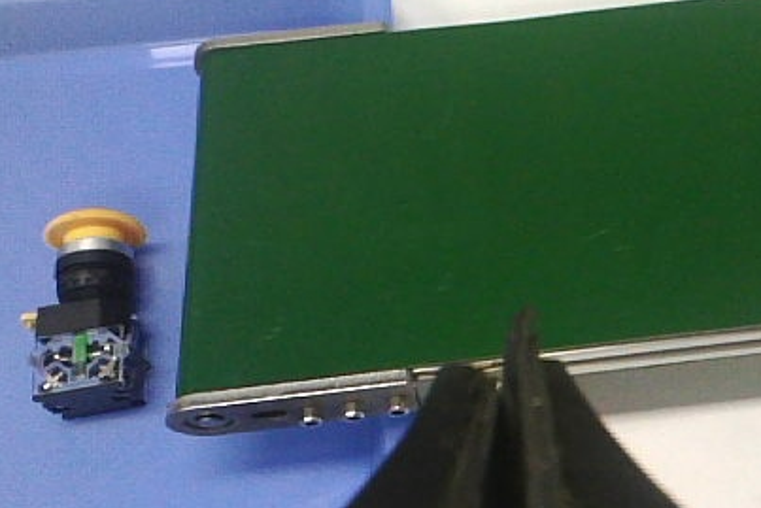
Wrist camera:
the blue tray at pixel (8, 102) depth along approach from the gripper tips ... 34 cm
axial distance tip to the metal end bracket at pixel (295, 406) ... 17 cm
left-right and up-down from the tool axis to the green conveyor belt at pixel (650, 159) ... 6 cm to the right / 3 cm down
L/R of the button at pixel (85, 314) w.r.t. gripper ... left
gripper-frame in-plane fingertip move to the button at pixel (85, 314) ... 15 cm to the left / 9 cm down
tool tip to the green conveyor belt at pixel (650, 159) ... 24 cm
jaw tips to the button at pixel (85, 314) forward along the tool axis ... 23 cm
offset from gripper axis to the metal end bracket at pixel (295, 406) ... 6 cm to the left / 9 cm down
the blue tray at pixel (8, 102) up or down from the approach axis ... down
